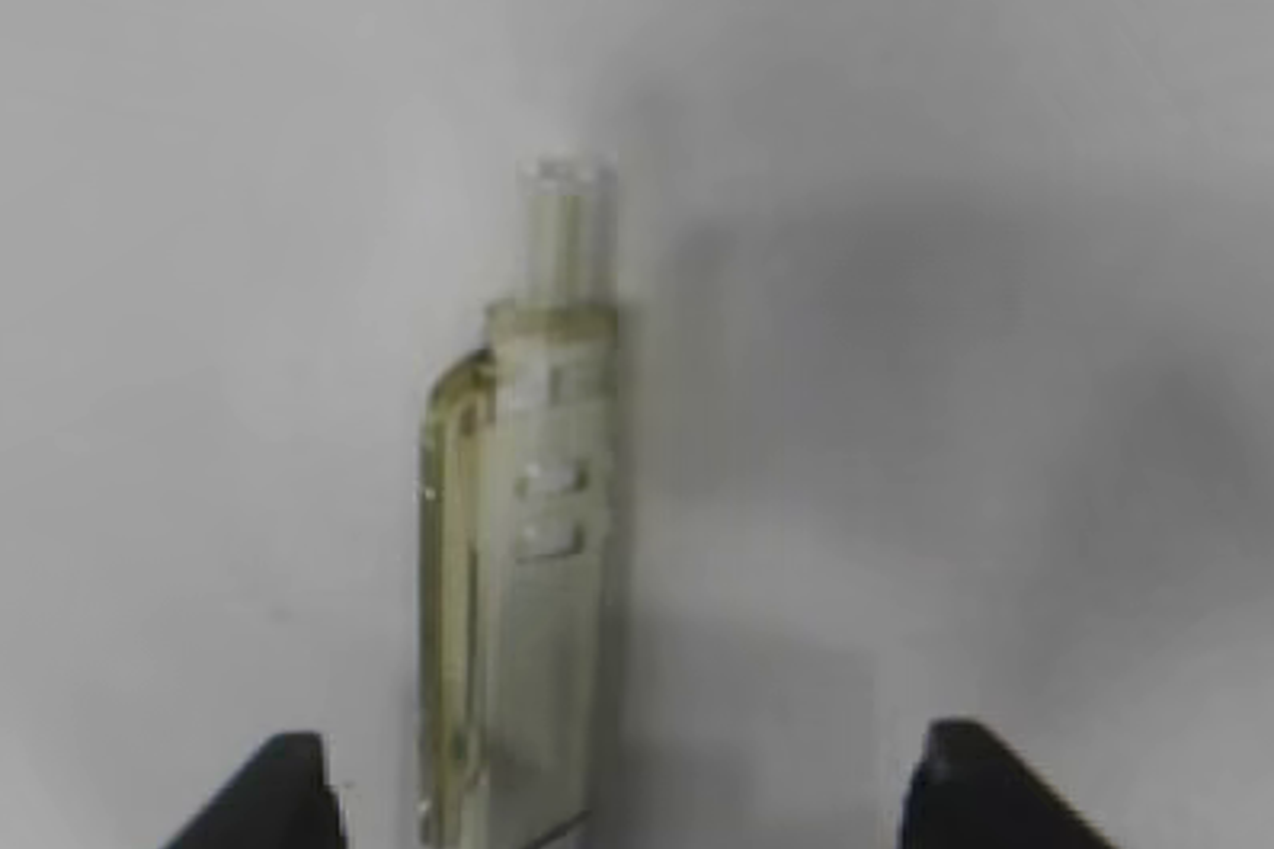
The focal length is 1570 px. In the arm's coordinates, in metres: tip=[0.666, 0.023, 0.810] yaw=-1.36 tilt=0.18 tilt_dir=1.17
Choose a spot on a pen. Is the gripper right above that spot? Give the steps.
Pen: pixel (520, 789)
Going straight down, the gripper lands at: (631, 681)
Error right in the picture ~ -0.008 m
Error up in the picture ~ -0.005 m
Picture right, in the arm's axes = (cos(yaw), sin(yaw)) = (cos(-1.36), sin(-1.36)) = (0.209, -0.978)
Picture up, in the arm's axes = (-sin(yaw), cos(yaw)) = (0.978, 0.209)
Move = error right * picture right + error up * picture up = -0.008 * (0.209, -0.978) + (-0.005) * (0.978, 0.209) = (-0.007, 0.007) m
Target = tip + move = (0.666, 0.023) + (-0.007, 0.007) = (0.659, 0.030) m
Distance to move = sqrt((-0.007)**2 + 0.007**2) = 0.010 m
Lined up (within 0.02 m)? 0.010 < 0.02, so yes
